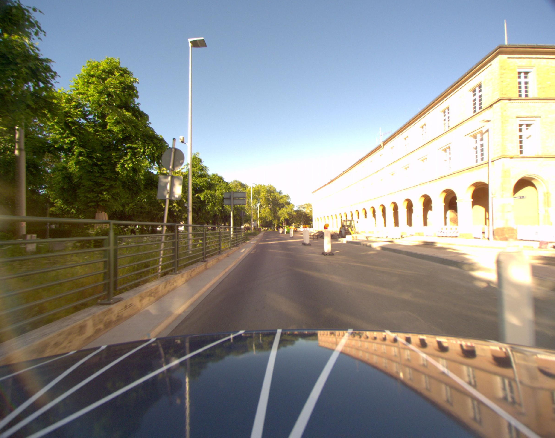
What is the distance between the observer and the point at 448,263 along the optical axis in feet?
22.7

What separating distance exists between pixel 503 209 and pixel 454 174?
5.41 metres

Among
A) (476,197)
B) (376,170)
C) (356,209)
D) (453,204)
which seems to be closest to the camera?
(476,197)

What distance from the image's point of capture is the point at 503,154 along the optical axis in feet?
48.4

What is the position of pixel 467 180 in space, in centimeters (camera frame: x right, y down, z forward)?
(1595, -323, 1755)

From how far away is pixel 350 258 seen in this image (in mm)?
9434

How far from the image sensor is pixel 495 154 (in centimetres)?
1520

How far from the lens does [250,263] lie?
29.6 feet

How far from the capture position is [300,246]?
52.9ft

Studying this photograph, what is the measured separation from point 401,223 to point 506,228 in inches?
503

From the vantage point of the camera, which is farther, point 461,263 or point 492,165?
point 492,165

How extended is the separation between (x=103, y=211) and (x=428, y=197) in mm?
29968

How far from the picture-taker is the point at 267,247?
611 inches

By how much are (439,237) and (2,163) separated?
32539 millimetres

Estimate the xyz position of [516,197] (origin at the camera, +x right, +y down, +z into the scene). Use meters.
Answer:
(19.11, -1.73, 16.62)

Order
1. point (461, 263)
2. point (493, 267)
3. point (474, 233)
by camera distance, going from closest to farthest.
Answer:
1. point (493, 267)
2. point (461, 263)
3. point (474, 233)

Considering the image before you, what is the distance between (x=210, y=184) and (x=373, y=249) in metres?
20.4

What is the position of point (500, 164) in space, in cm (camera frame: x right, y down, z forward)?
(1583, -385, 1483)

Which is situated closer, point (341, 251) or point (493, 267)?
point (493, 267)

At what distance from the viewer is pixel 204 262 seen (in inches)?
302

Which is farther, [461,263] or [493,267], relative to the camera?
[461,263]

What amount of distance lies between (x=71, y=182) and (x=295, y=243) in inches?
756

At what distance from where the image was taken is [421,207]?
938 inches
